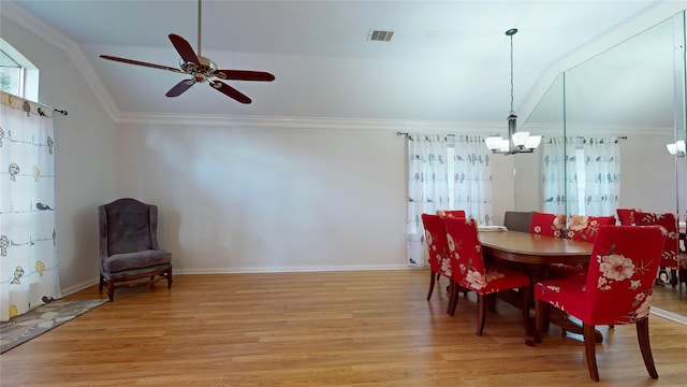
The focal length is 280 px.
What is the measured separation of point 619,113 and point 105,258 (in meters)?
6.21

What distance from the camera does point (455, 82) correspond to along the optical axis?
392 centimetres

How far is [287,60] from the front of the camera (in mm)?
3525

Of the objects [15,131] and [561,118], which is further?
[561,118]

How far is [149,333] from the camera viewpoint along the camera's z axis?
2.35 metres

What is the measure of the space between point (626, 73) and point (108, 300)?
6227 millimetres

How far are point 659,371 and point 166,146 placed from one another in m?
5.60

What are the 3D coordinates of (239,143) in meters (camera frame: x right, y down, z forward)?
(-1.59, -0.76, 4.36)

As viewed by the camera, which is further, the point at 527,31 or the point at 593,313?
the point at 527,31

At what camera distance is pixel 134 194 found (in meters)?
4.21

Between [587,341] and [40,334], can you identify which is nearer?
[587,341]

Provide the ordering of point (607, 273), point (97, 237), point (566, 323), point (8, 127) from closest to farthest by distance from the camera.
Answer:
point (607, 273) < point (566, 323) < point (8, 127) < point (97, 237)

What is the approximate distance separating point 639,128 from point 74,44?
6.37 metres

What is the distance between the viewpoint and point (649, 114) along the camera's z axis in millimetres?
2963

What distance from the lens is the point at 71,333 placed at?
2.35 meters

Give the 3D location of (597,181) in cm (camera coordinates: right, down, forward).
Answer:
(326, -16, 365)

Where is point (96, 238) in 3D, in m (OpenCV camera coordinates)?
(-3.29, 0.59, 3.79)

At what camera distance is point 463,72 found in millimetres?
3793

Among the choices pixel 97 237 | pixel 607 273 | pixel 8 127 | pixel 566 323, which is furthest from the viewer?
pixel 97 237

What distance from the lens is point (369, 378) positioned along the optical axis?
178 centimetres

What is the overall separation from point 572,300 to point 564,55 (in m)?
3.13

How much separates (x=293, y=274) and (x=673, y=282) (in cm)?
422

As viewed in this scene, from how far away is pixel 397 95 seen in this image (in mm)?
4082
